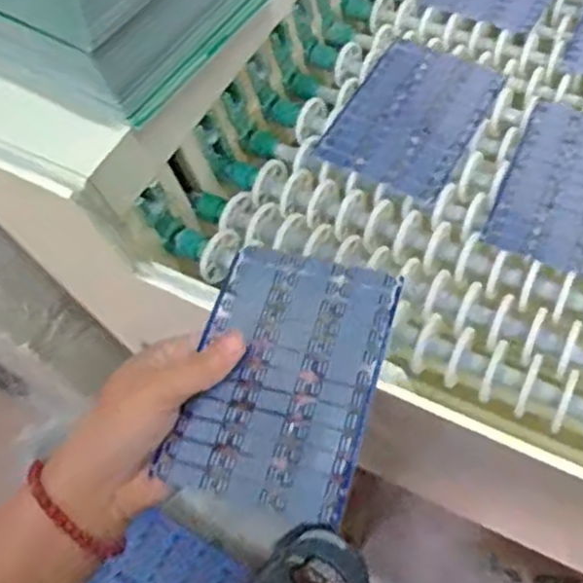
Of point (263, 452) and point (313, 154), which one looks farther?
point (313, 154)

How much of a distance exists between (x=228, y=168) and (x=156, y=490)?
0.268 metres

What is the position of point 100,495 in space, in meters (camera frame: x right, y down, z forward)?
(-0.096, 0.104, 0.401)

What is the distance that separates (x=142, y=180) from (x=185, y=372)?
15.5 centimetres

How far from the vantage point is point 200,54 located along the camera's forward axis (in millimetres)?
473

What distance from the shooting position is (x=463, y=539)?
4.184 feet

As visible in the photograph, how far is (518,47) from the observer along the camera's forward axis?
566 millimetres

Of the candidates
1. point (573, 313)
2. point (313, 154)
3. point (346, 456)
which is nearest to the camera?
point (346, 456)

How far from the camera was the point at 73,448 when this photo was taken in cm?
40.0

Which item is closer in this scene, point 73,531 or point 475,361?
point 73,531

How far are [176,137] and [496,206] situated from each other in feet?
0.769

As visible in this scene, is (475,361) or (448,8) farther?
(448,8)

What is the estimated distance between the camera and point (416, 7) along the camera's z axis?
610 mm

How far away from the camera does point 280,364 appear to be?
0.415 metres

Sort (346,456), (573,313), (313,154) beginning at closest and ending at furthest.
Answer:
(346,456) < (573,313) < (313,154)

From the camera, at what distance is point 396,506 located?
1318 mm

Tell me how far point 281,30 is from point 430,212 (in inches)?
8.04

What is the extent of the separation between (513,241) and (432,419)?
1.191ft

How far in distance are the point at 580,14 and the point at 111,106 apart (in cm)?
41.6

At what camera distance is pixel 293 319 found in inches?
16.75

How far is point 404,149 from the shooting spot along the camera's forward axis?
523mm

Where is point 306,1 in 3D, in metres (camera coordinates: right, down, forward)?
(0.013, -0.252, 0.583)

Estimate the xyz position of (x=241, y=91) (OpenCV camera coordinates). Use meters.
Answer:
(-0.038, -0.161, 0.554)
